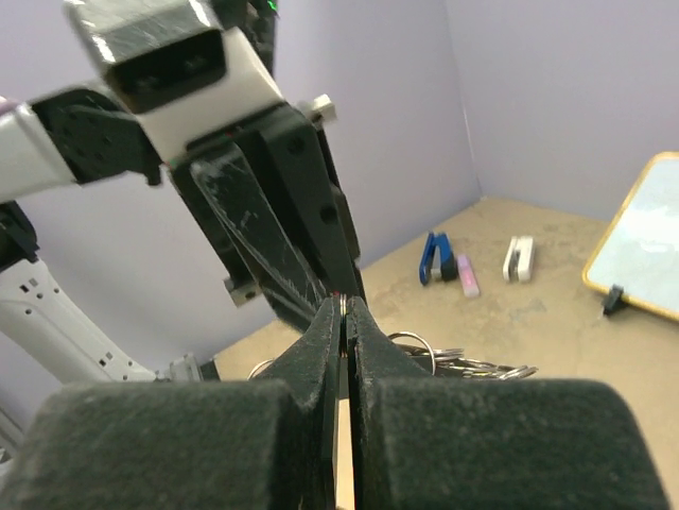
viewer distance to the point at (240, 281) (centimetres) = 22.7
nearer item, the point at (552, 333) vs the point at (579, 88) = point at (552, 333)
sensor-to-point at (550, 159) distance (centimetres) = 78.2
